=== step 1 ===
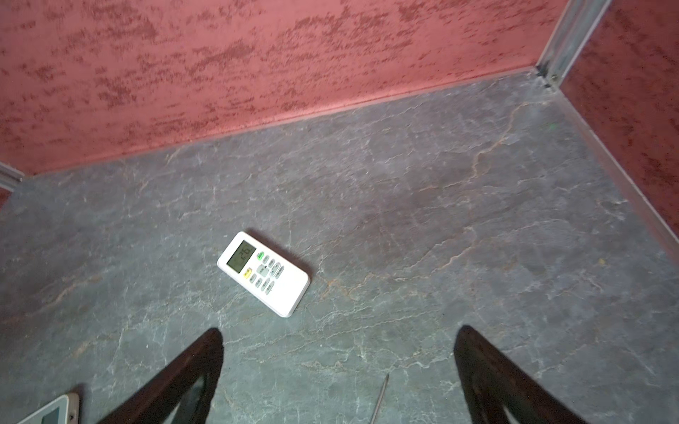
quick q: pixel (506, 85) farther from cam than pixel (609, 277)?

Yes

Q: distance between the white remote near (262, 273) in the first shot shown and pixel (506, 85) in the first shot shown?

~47.2 centimeters

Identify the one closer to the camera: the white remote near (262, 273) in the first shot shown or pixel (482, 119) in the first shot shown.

The white remote near (262, 273) in the first shot shown

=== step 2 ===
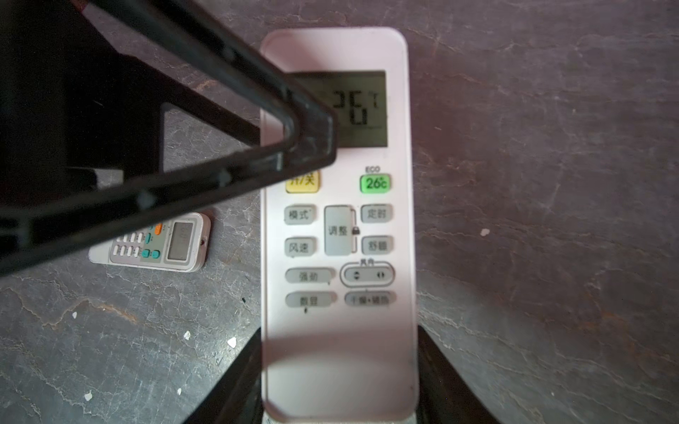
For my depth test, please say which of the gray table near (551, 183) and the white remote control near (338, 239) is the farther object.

The gray table

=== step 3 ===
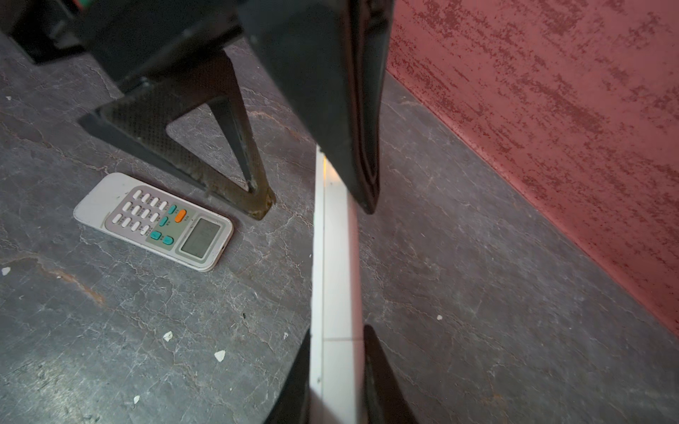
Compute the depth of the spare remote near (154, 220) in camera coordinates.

~23.5 centimeters

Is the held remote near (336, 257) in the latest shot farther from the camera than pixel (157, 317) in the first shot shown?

No

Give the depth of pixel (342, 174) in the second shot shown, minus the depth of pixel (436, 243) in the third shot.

-24.9 centimeters

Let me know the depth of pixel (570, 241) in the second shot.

~18.8 centimeters

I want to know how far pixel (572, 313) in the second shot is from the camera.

~17.7 centimeters

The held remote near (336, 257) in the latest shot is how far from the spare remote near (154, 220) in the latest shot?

~23.4 centimeters

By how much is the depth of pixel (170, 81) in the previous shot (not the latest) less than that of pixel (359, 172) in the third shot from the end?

26.9 centimeters

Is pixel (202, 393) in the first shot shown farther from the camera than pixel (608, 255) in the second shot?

No

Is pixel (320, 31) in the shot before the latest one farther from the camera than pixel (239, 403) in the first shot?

No

